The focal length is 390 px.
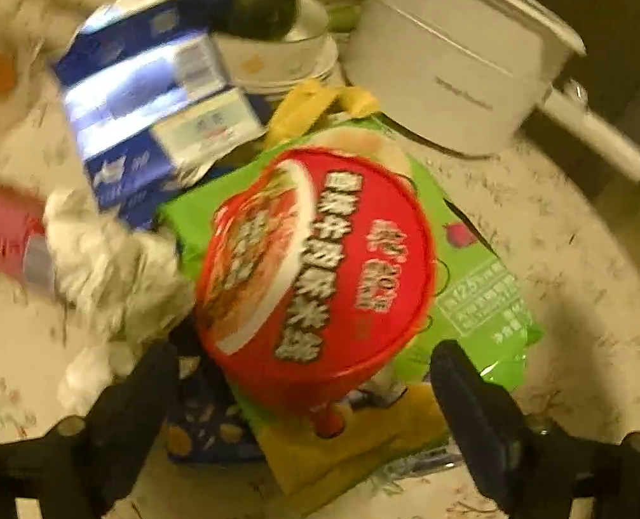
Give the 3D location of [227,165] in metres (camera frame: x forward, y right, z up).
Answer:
(0.241, -0.059, 0.060)

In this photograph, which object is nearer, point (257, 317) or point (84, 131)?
point (257, 317)

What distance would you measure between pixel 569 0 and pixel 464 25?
43.3cm

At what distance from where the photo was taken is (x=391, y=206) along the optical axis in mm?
163

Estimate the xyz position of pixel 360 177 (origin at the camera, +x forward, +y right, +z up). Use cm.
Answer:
(17.0, 1.8, 3.6)

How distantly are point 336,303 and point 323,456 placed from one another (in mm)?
60

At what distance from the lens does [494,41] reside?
0.870 ft

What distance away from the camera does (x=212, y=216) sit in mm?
192

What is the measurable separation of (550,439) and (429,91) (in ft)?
1.056

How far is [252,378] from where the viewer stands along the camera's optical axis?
0.433ft

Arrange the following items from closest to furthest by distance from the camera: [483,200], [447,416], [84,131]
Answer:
[447,416], [84,131], [483,200]

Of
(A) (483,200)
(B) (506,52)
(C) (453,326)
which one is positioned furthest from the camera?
(A) (483,200)

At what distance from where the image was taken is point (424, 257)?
0.153 m

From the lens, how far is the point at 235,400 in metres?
0.162

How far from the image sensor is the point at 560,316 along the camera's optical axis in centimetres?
29.6

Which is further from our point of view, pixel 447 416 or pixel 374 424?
pixel 374 424

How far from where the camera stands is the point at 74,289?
137 millimetres

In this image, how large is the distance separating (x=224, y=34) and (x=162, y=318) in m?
0.227

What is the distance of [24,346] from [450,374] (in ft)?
0.671

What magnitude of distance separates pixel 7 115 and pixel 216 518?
13.53 inches

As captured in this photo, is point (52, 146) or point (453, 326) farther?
point (52, 146)

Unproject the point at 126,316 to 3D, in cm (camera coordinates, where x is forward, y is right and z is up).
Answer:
(14.6, -7.9, -2.4)

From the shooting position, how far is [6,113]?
242 mm
